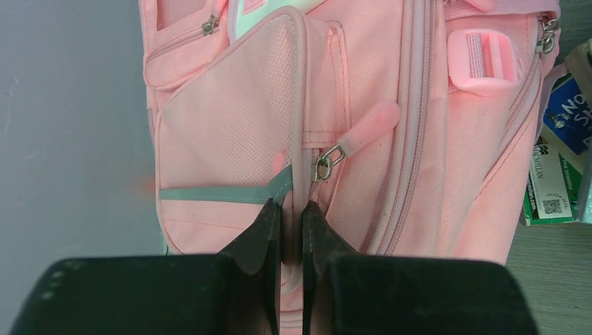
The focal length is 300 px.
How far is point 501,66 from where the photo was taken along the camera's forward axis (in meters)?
0.147

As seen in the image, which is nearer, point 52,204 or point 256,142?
point 256,142

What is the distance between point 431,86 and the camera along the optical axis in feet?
0.463

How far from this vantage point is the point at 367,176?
13.7 centimetres

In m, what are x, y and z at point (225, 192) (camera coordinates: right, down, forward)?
(-0.036, 0.013, 0.155)

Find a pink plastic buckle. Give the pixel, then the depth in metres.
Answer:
(485, 62), 0.146 metres

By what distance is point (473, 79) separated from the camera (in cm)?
14.5

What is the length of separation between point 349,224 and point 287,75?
72 millimetres

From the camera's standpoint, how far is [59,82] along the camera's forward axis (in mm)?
342

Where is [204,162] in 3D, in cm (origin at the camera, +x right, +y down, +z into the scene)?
(-5.0, -0.3, 16.3)

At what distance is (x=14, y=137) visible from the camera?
305 millimetres

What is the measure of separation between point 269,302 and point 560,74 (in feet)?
0.985

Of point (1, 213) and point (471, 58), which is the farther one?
point (1, 213)

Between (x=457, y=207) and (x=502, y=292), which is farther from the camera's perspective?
(x=457, y=207)

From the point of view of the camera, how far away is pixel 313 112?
0.126 m

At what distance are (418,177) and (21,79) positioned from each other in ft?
1.286

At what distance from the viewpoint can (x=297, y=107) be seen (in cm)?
12.1

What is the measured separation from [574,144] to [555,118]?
0.024 meters
